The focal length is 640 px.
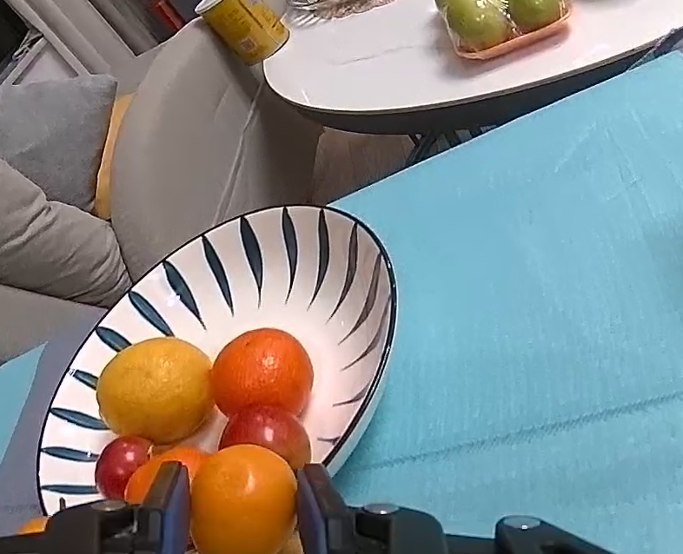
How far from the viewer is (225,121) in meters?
0.863

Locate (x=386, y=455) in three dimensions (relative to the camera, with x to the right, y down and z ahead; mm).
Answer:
(17, 63, 223)

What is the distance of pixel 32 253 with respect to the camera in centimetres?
56.2

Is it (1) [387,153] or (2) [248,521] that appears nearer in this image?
(2) [248,521]

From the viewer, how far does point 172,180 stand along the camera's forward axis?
2.376ft

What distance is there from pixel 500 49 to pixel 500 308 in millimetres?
398

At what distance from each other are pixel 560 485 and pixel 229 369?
12.3 centimetres

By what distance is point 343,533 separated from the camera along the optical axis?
102mm

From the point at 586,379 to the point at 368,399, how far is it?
0.247 ft

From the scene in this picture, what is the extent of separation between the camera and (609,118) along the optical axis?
0.284 meters

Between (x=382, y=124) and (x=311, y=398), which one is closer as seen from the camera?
(x=311, y=398)

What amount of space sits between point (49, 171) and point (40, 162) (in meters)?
0.015

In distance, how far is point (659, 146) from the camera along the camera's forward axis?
257 mm

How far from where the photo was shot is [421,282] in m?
0.275

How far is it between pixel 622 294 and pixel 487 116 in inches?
15.05

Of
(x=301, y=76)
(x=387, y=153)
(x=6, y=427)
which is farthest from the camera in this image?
(x=387, y=153)

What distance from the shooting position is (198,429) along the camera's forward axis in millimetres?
255

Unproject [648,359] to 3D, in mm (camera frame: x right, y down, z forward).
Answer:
(104, 26, 197)

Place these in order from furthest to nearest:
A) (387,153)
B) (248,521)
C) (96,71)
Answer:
(96,71) > (387,153) > (248,521)

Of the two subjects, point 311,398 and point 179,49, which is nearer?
point 311,398

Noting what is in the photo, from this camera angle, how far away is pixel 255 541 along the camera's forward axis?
0.132 metres

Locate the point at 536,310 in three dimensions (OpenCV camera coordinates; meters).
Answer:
(0.074, 0.012, 0.235)

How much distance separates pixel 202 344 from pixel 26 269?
1.132 feet
